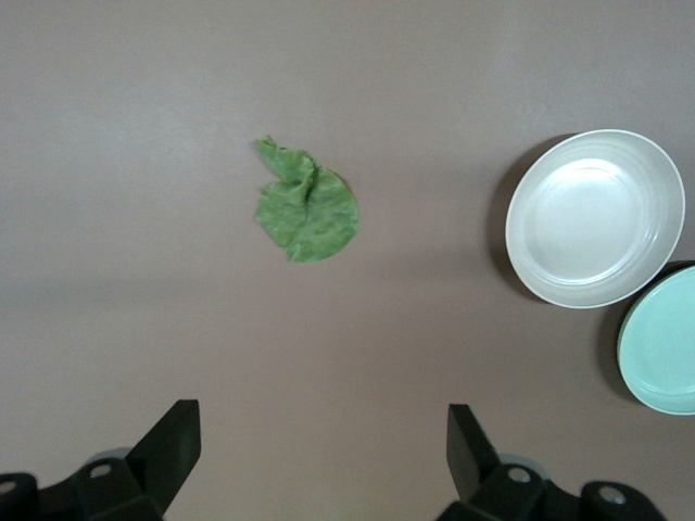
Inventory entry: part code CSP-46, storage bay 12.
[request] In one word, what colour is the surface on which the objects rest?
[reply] Grey
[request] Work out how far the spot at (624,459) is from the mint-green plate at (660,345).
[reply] The spot at (624,459) and the mint-green plate at (660,345) are 17 cm apart.
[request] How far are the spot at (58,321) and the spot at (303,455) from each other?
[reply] Taking depth into account, the spot at (58,321) and the spot at (303,455) are 34 cm apart.
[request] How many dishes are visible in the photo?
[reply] Two dishes
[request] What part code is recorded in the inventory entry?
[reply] CSP-46
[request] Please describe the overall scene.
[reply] A green leaf lies on a plain, greyish surface, with a white dish and a mint-green dish to its right. The mint-green dish is partly cut off by the edge of the photo. Two black gripper fingers extend into view from the bottom.
